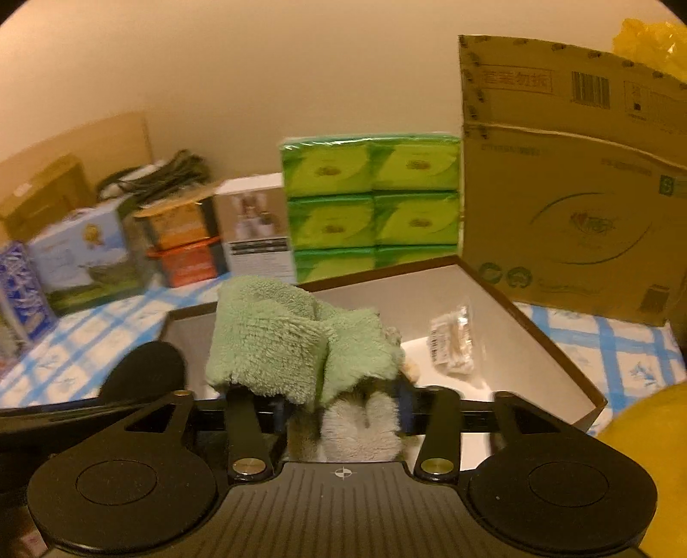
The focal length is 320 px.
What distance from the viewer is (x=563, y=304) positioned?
0.423 metres

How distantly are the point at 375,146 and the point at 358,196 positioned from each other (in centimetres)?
7.9

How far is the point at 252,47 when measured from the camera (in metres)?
0.894

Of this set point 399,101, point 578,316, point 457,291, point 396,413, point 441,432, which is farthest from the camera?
point 399,101

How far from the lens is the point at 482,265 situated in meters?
0.465

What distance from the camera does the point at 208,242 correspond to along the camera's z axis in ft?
1.915

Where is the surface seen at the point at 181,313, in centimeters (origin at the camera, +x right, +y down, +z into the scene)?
(-17.7, 1.9, 32.0)

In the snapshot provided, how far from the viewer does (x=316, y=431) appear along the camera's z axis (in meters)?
0.120

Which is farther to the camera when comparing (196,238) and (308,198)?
(196,238)

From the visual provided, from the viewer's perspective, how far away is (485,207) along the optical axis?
0.415m

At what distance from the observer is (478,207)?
0.421m

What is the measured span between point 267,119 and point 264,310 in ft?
3.851

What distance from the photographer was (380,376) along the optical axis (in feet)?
0.380

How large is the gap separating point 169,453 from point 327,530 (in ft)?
0.133

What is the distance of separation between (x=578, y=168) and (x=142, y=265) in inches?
31.88

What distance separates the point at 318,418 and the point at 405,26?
1048 millimetres

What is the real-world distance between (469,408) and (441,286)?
299 mm

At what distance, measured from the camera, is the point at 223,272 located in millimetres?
629

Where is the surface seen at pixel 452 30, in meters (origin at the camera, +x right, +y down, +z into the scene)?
(0.316, -0.766, 0.648)

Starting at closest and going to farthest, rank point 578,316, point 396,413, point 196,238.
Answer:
point 396,413, point 578,316, point 196,238

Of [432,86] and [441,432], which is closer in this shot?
[441,432]

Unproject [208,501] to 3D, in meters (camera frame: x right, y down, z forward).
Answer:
(-0.026, 0.039, 0.048)

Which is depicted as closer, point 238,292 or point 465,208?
point 238,292
